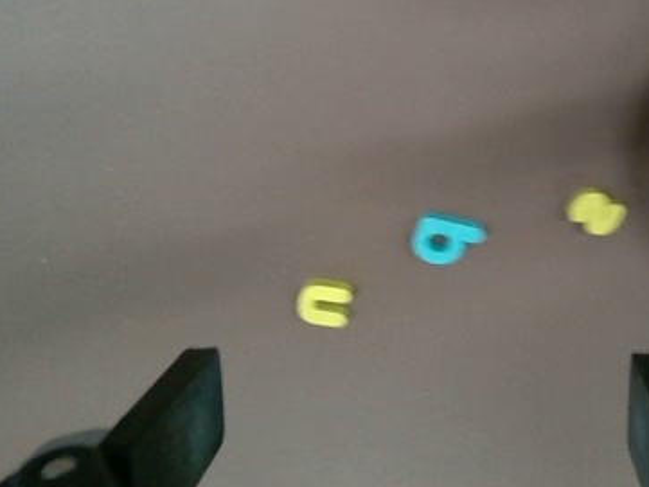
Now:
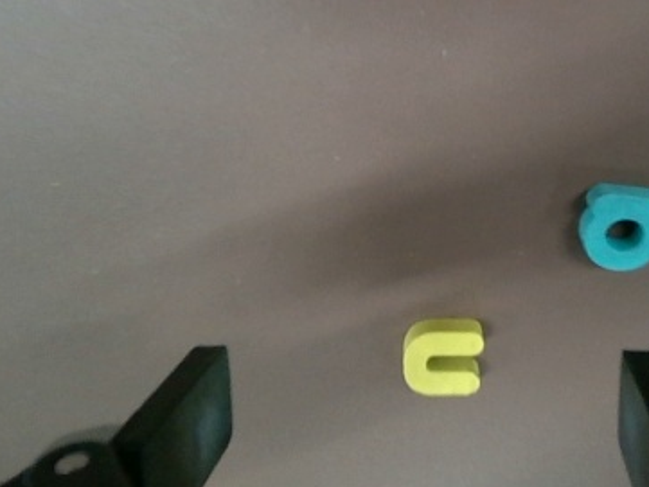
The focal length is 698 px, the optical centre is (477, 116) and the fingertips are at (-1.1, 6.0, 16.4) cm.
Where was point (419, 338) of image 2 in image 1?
[311, 288]
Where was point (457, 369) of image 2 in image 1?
[333, 310]
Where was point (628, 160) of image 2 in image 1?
[446, 199]
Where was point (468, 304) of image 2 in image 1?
[344, 272]
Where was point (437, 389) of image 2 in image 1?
[319, 321]
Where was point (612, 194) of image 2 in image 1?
[434, 218]
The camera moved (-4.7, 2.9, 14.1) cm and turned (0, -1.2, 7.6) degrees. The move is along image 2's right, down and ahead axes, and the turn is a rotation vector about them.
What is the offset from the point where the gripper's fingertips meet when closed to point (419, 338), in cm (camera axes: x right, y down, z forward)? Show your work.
Same point in image 1: (311, 288)
Lens distortion: small
Corrected for the turn = (311, 288) rotated by (0, 1.2, -7.6) degrees = (350, 307)
Shift in x = 350 - 419 = -69 px
Pixels from centre = 350 - 477 = -127 px
Depth = (focal length * move right - pixels from centre * move ahead) / shift = (698 * (-4.7) - (-127) * 14.1) / (-69) = (-3280.6 - (-1790.7)) / (-69) = -1489.9 / (-69) = 21.6 cm
Right of the camera = (x - centre x) * depth / focal length = (419 - 477) * 21.6 / 698 = -1.8 cm
Down from the camera = (y - centre y) * depth / focal length = (338 - 116) * 21.6 / 698 = 6.9 cm
From the fingertips = (right, down, depth) - fingertips = (-1.8, 6.9, 21.6) - (-1.1, 6.0, 16.4) = (-0.7, 0.9, 5.2) cm
If I closed now, would that point be between the fingertips? no
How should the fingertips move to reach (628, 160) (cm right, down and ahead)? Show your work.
Same point in image 1: (446, 199)
Lens distortion: small
Corrected for the turn = (446, 199) rotated by (0, 1.2, -7.6) degrees = (472, 201)
Shift in x = 472 - 628 = -156 px
Pixels from centre = 472 - 477 = -5 px
Depth = (focal length * move right - pixels from centre * move ahead) / shift = (698 * (-4.7) - (-5) * 14.1) / (-156) = (-3280.6 - (-70.5)) / (-156) = -3210.1 / (-156) = 20.6 cm
Right of the camera = (x - centre x) * depth / focal length = (628 - 477) * 20.6 / 698 = 4.5 cm
Down from the camera = (y - centre y) * depth / focal length = (160 - 116) * 20.6 / 698 = 1.3 cm
From the fingertips = (right, down, depth) - fingertips = (4.5, 1.3, 20.6) - (-1.1, 6.0, 16.4) = (5.6, -4.7, 4.2) cm
If I closed now, would that point be between the fingertips? no
